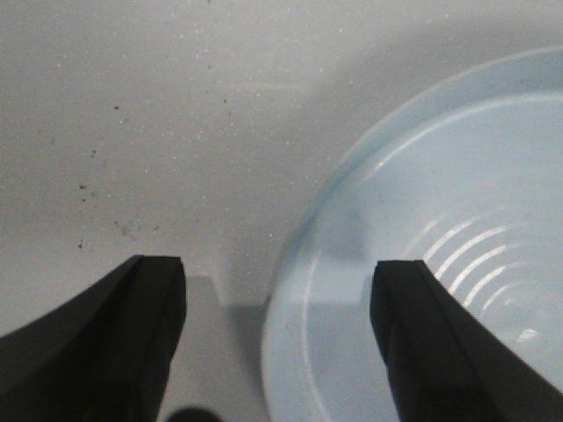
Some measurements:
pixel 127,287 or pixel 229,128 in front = Pixel 127,287
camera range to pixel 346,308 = 15.0 centimetres
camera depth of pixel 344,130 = 14.1 centimetres
